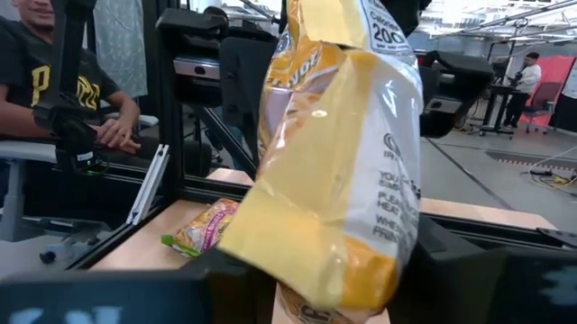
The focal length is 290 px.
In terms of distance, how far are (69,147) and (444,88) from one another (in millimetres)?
668

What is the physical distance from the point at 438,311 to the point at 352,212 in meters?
0.030

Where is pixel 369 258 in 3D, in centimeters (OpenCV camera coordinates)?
(1.8, 2.2, 6.4)

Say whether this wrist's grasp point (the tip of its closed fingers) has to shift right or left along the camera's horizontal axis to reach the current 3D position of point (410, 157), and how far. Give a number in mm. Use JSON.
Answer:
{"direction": "right", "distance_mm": 22}

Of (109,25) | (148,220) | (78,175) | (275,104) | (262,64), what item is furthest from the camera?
(109,25)

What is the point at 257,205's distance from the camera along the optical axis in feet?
0.236

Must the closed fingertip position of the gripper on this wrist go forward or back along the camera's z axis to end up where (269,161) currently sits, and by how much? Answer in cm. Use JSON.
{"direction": "back", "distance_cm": 3.2}

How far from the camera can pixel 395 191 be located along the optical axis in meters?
0.071

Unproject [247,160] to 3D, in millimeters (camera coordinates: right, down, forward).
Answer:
(-70, -1, 510)

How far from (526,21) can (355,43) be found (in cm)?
564.3

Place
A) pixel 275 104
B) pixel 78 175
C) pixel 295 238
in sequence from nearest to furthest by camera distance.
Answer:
1. pixel 295 238
2. pixel 275 104
3. pixel 78 175

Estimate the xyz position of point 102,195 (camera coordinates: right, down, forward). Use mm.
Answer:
(-380, 71, 593)

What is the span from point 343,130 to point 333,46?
28 mm

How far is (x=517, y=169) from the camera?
349.3 centimetres

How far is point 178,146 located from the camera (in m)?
0.540

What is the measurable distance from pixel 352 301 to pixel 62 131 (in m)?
0.668

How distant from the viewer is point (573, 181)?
10.217ft

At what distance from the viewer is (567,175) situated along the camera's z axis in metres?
3.241

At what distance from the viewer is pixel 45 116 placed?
0.514 m

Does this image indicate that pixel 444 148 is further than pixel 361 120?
Yes

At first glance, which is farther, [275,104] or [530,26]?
[530,26]

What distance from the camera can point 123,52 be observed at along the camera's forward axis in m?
3.198

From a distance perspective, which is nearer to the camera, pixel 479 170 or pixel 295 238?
pixel 295 238

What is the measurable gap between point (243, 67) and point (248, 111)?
0.086ft

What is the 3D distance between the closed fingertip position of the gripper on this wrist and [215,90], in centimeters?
11.4

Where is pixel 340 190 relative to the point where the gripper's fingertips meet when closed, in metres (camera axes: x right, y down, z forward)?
(0.002, -0.012, -0.040)

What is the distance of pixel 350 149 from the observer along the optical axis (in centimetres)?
7.2
